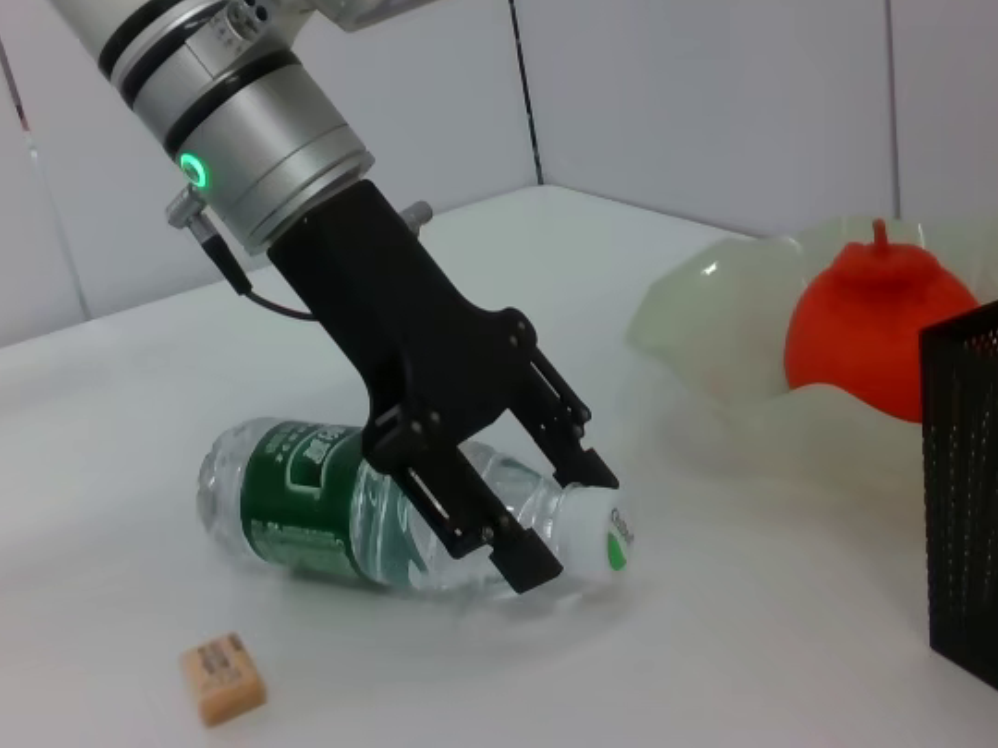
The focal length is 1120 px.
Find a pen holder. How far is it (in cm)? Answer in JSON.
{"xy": [974, 355], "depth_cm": 30.2}
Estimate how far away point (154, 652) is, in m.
0.436
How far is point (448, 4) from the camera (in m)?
0.928
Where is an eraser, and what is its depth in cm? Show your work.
Pixel: (226, 684)
Endpoints: (193, 692), (254, 666)
Size in the image = √((254 − 193)² + (692 − 666)²) = 66 px
Actual size ≈ 2.2 cm
Distance = focal length × actual size / size in the image = 1120 × 2.2 / 66 = 37.3 cm
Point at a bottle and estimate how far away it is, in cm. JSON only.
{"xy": [289, 494], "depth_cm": 43.4}
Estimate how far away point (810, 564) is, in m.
0.413
